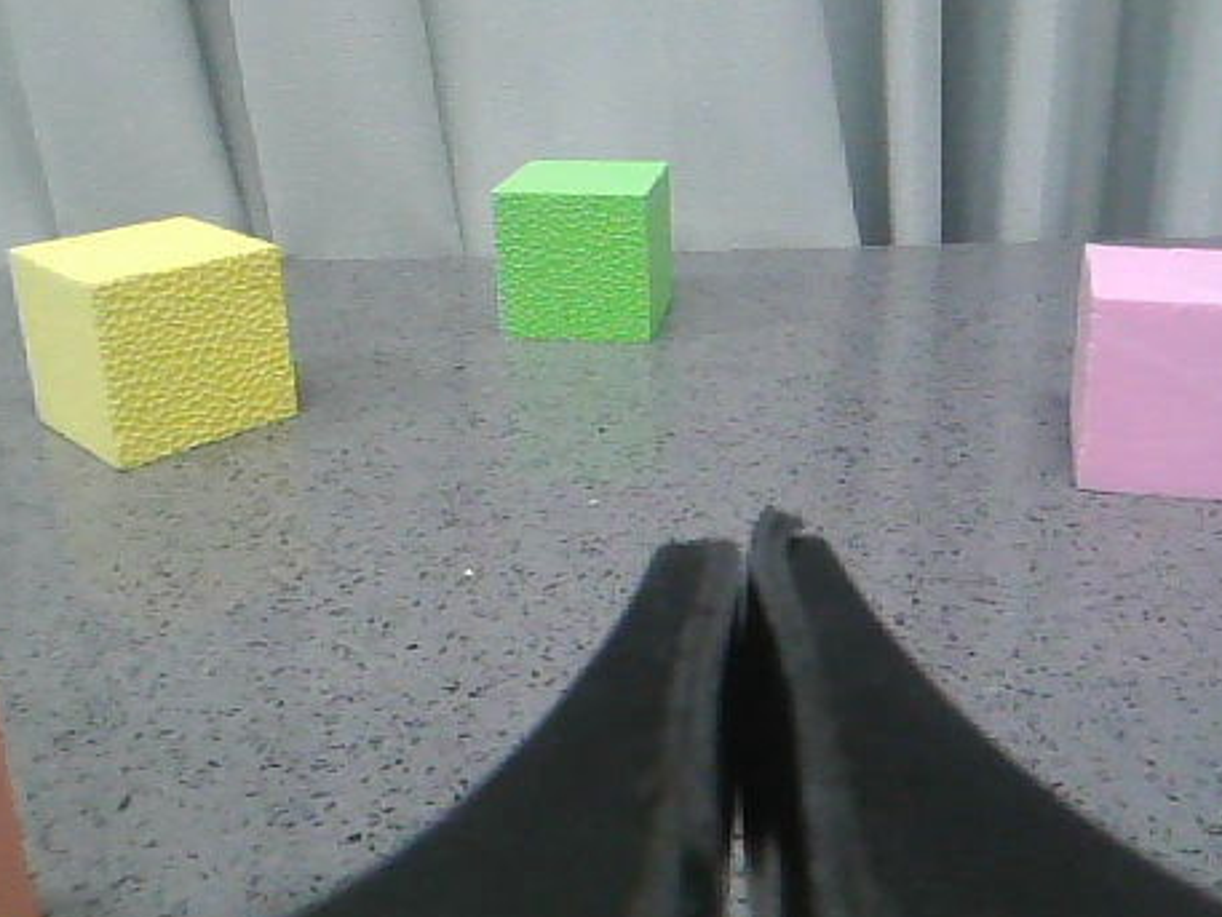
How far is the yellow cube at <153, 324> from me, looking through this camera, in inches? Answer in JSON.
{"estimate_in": 15.8}
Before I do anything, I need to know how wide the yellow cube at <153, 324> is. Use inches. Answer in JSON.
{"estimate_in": 3.2}
